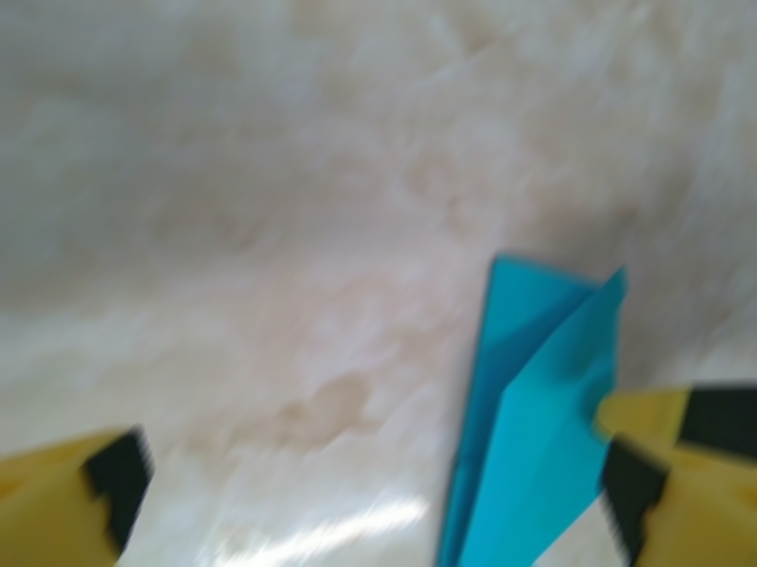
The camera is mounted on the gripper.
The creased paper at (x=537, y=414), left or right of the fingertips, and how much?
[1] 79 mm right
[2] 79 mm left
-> [1] 79 mm right
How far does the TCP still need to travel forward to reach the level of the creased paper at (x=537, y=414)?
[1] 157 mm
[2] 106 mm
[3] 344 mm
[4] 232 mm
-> [2] 106 mm
